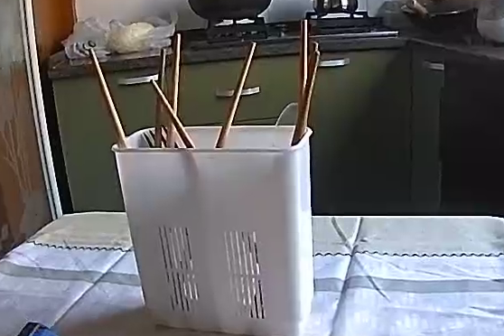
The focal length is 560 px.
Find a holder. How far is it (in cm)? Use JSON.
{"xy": [227, 238], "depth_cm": 39.9}
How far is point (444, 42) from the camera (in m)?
1.713
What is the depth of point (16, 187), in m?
1.427
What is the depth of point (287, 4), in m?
2.325
